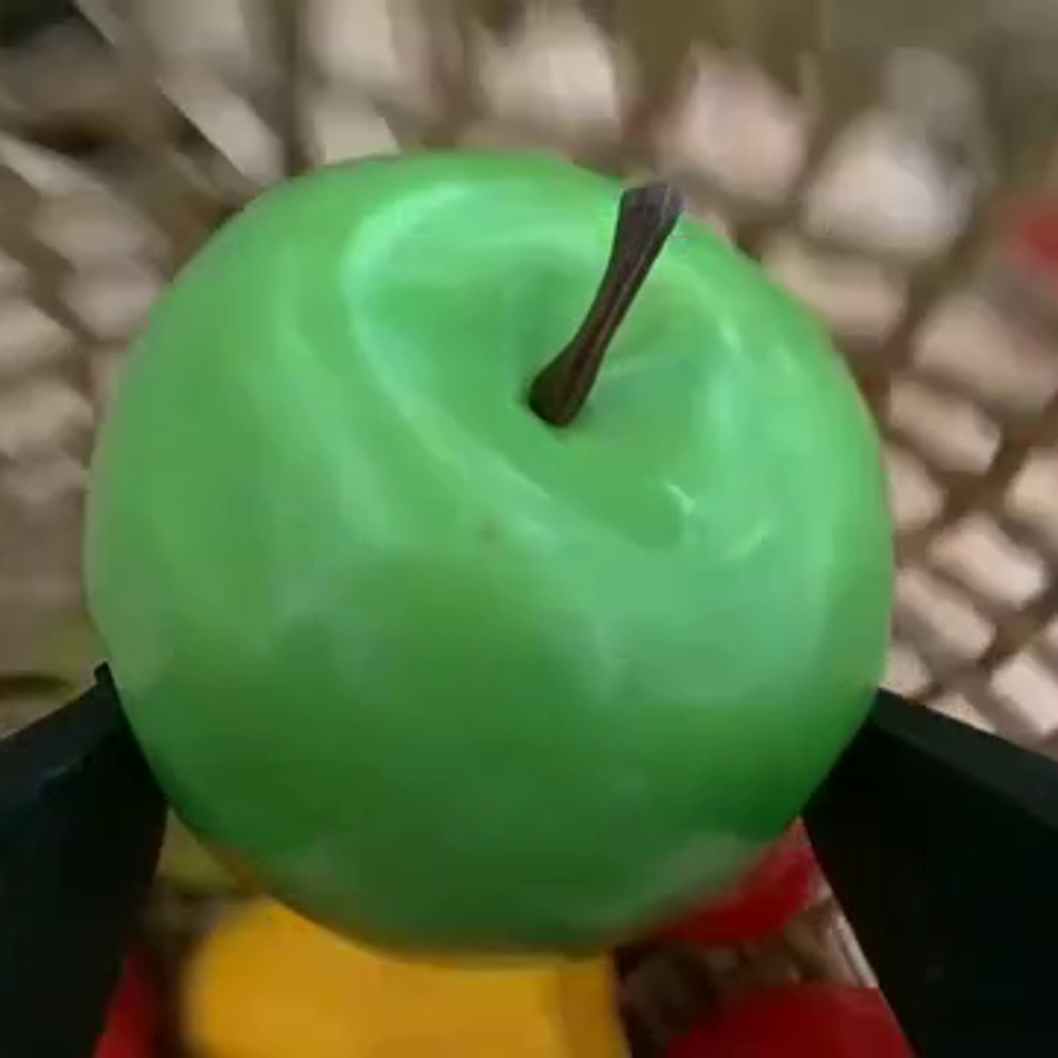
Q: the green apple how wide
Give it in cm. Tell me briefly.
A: Around 7.0cm, I'd say.
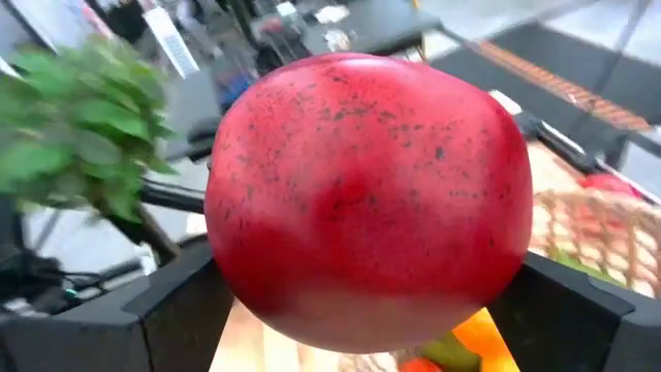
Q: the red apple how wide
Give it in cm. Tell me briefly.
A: Around 7.4cm, I'd say.
